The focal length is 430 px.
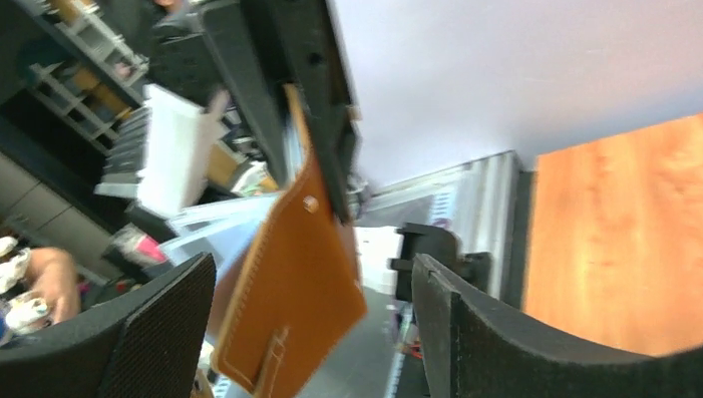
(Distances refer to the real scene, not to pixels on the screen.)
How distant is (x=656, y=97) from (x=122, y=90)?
14.458ft

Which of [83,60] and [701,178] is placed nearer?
[701,178]

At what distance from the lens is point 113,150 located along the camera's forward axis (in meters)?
0.845

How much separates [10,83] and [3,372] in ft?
16.091

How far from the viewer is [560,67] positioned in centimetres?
59.4

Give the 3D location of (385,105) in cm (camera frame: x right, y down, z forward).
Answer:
(5.6, -15.5, 72.6)

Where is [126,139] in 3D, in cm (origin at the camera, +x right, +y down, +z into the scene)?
(-41.8, -11.0, 78.1)

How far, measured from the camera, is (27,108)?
3805 mm

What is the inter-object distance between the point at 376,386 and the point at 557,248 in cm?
28.5

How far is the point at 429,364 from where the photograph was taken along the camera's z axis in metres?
0.121

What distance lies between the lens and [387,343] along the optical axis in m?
0.592

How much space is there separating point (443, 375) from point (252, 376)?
0.263ft

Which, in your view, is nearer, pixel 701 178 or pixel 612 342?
pixel 612 342

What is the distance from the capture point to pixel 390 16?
61.1 cm

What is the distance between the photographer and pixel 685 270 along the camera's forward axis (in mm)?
436

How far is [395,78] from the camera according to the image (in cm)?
68.2

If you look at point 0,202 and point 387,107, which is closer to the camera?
point 387,107

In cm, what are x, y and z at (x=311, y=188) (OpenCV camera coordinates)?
(-1.8, -0.4, 18.9)

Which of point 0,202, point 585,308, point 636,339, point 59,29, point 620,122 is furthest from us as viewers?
point 59,29

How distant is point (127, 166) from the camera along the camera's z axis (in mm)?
717

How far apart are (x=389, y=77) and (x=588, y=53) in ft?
0.887

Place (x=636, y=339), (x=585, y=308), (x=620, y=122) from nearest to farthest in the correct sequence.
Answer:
(x=636, y=339), (x=585, y=308), (x=620, y=122)

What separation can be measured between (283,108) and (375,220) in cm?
60.3
